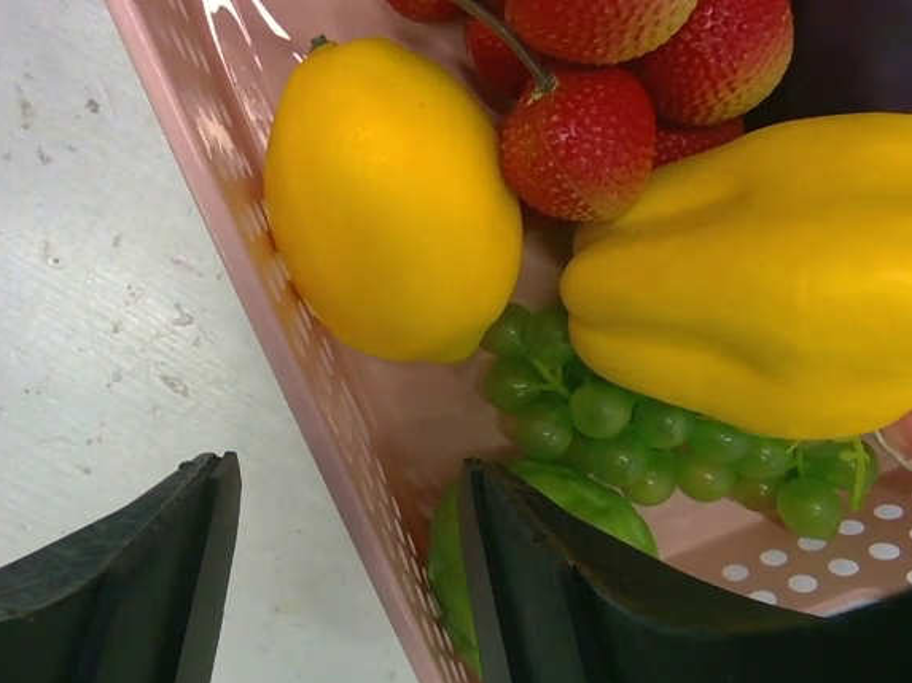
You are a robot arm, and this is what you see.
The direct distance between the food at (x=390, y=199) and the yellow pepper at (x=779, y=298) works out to 3 in.
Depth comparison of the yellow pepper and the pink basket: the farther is the pink basket.
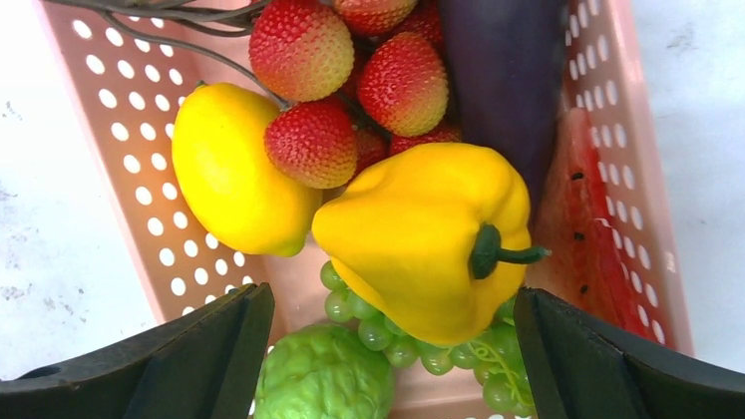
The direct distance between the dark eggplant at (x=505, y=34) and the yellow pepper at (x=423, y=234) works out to 3 in.
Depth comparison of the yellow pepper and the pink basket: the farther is the pink basket.
